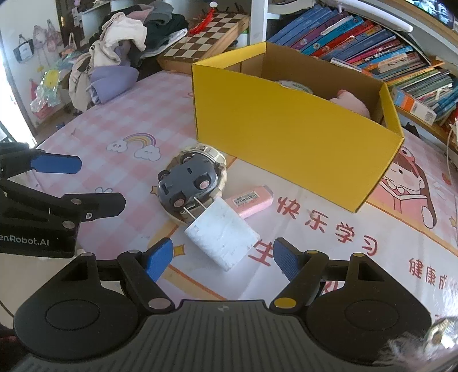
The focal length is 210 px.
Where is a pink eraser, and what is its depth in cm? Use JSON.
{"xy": [252, 200], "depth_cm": 22.1}
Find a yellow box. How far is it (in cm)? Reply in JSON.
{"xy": [286, 134], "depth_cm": 21.5}
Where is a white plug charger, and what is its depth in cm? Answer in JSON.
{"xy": [223, 235], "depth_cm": 17.4}
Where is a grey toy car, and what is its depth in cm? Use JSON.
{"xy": [187, 183], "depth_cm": 20.1}
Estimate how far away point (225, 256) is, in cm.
17.2
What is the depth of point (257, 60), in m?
0.335
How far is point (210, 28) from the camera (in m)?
0.485
